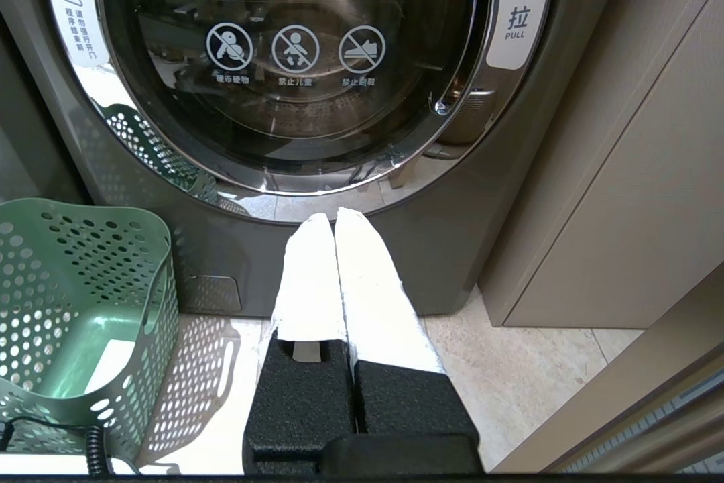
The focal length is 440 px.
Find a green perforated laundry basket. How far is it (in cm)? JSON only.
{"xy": [67, 268], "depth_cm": 79.0}
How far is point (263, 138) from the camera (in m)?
0.564
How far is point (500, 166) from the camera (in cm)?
59.9
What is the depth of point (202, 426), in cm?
74.5
